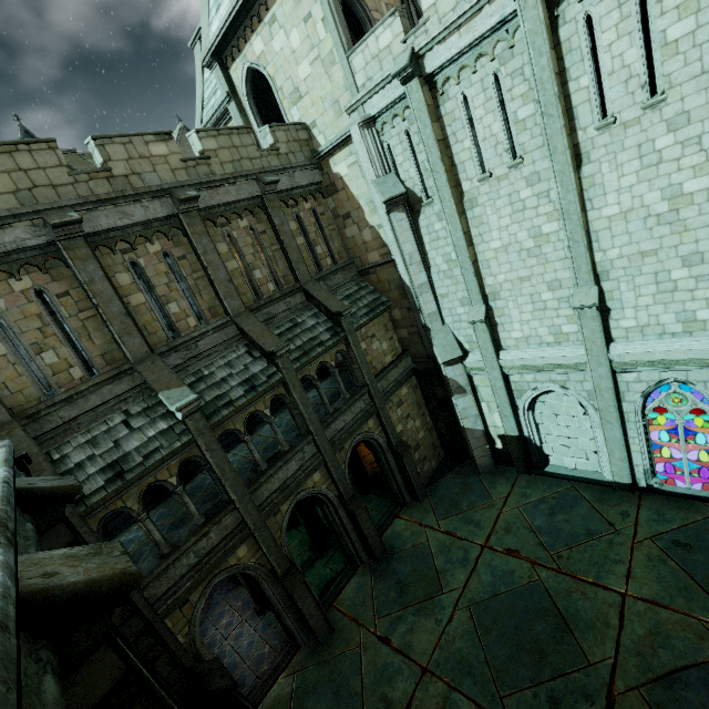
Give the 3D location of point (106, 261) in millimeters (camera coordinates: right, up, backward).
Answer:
(-6684, 2497, -9570)

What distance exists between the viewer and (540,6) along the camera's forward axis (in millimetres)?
8367

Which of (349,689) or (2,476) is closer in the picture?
(2,476)

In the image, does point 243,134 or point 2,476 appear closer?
point 2,476

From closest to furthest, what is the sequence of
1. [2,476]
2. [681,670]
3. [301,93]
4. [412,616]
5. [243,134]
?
[2,476]
[681,670]
[412,616]
[243,134]
[301,93]

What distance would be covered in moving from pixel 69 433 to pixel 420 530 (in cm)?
1230

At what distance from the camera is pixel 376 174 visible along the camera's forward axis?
13.2 m

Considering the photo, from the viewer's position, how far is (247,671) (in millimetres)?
11906

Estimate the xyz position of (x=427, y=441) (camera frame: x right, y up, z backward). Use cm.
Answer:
(344, -412, -1680)

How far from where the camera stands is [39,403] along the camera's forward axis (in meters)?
8.31

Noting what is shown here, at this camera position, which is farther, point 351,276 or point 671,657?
point 351,276

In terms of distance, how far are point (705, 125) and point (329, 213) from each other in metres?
11.6

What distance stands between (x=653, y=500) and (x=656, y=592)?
3321 millimetres

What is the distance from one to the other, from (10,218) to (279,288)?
733 cm

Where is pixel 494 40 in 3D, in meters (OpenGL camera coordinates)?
(3.79, 8.50, -9.59)

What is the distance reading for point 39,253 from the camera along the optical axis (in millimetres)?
8562

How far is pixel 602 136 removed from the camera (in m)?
9.18

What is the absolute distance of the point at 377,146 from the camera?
1289cm

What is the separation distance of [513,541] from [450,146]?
1352 cm

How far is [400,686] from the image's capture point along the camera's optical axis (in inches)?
384

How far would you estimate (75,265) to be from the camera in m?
8.88

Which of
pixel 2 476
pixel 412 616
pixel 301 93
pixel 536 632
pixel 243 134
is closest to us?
pixel 2 476

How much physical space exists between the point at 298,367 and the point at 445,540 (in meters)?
8.62
